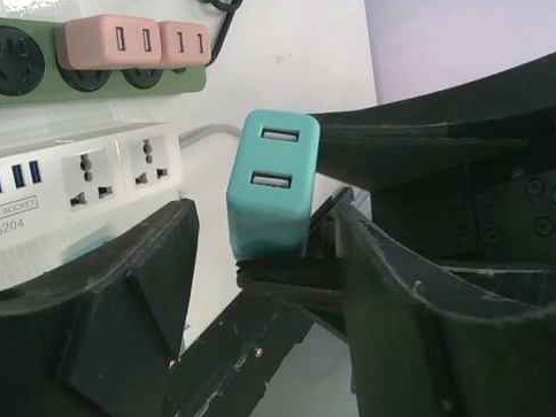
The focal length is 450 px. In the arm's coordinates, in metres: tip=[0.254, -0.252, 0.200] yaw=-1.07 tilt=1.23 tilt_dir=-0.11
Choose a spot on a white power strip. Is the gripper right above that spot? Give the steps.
White power strip: at (55, 187)
Going straight down, the gripper lands at: (12, 187)
Gap right in the picture ≈ 0.024 m
Gap up in the picture ≈ -0.002 m
Picture right, in the arm's axes = (cos(yaw), sin(yaw)) = (cos(-1.07), sin(-1.07)) = (0.480, -0.877)
Picture up, in the arm's axes = (-sin(yaw), cos(yaw)) = (0.877, 0.480)
Move = gap right × picture right + gap up × picture up = 0.024 × (0.480, -0.877) + (-0.002) × (0.877, 0.480) = (0.010, -0.022) m
Goal = tip + move = (0.254, -0.252) + (0.010, -0.022) = (0.264, -0.274) m
Length of the move = √(0.010² + (-0.022)²) = 0.024 m
Lined up (within 0.02 m)? 0.024 ≥ 0.02, so no
